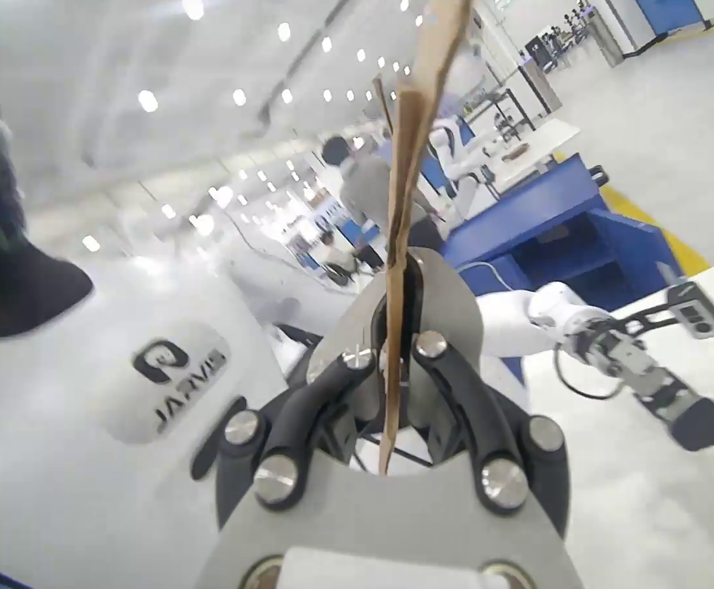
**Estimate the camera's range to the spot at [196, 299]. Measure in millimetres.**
293 millimetres

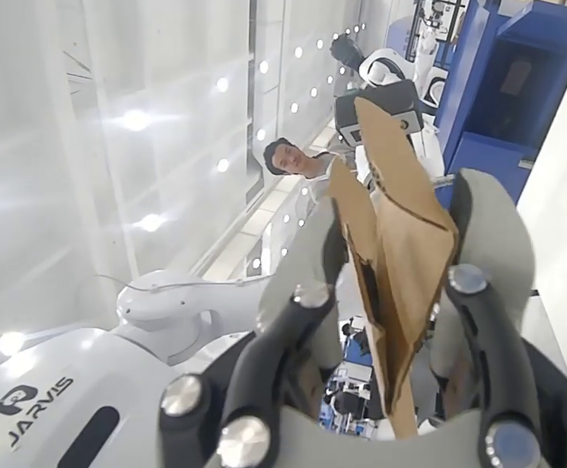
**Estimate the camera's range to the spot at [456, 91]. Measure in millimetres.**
973 millimetres

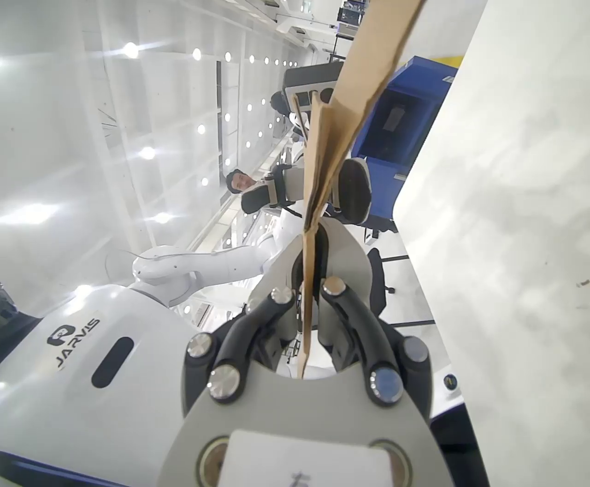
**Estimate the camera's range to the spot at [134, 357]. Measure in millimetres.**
286 millimetres

